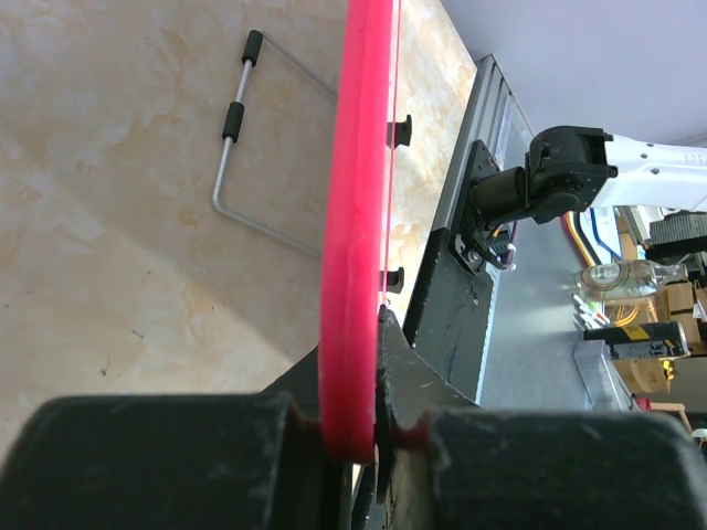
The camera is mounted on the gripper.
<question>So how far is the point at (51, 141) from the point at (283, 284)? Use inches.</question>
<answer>It comes to 6.0 inches.</answer>
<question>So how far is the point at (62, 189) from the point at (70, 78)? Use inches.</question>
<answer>It comes to 2.4 inches.</answer>
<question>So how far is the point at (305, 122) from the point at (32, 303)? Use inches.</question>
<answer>It comes to 9.1 inches.</answer>
